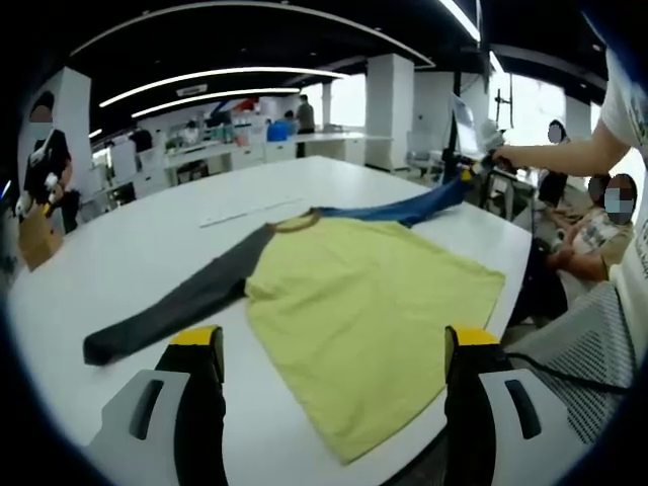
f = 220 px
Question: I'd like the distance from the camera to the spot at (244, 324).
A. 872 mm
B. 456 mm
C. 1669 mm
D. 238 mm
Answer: D

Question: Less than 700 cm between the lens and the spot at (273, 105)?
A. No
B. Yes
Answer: B

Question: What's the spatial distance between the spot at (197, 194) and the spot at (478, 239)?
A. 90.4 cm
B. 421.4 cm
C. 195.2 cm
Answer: A

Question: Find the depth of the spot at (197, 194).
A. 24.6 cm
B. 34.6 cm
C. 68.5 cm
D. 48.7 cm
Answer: C

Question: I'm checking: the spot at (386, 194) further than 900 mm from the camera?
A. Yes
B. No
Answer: B

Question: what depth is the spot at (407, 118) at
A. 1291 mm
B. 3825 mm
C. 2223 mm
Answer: B

